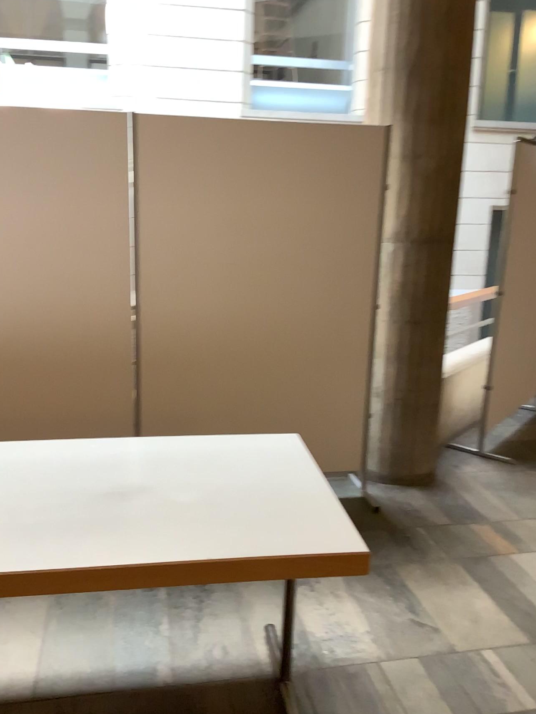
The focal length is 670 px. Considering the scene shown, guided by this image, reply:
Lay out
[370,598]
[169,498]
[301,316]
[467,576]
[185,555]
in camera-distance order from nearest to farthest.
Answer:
[185,555] < [169,498] < [370,598] < [467,576] < [301,316]

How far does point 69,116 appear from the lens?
293cm

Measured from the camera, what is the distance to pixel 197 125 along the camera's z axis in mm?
3056

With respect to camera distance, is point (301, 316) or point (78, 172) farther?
point (301, 316)

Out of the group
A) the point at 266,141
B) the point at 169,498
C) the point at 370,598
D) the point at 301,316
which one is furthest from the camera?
the point at 301,316

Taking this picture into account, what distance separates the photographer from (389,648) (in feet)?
7.95

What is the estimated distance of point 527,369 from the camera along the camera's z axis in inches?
186

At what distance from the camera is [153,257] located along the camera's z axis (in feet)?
10.4

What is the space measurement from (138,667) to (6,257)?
185cm

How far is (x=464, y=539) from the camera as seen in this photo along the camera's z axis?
10.6 ft

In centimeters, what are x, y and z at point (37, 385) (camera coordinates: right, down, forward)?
(-111, 14, 320)

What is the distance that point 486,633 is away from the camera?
8.31 ft

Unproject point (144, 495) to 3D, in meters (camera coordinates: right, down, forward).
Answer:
(-0.35, 0.40, 1.91)

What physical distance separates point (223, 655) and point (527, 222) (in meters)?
3.50

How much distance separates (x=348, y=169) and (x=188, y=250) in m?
0.88

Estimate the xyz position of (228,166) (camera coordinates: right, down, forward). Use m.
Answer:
(-0.18, -0.90, 3.13)

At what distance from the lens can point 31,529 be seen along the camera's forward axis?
5.56ft

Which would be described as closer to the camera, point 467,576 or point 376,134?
point 467,576

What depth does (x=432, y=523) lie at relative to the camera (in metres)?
3.35

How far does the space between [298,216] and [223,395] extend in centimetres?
97

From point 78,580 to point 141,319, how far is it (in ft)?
5.97

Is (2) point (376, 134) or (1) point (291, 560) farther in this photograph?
(2) point (376, 134)

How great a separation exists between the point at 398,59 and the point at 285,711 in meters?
2.94
